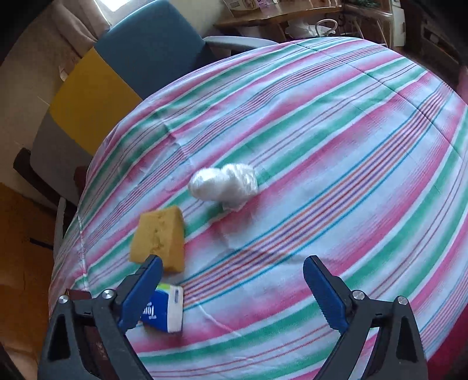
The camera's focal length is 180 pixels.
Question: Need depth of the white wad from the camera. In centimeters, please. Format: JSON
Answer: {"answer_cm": 16.6}

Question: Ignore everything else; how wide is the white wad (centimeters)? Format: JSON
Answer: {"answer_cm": 6.6}

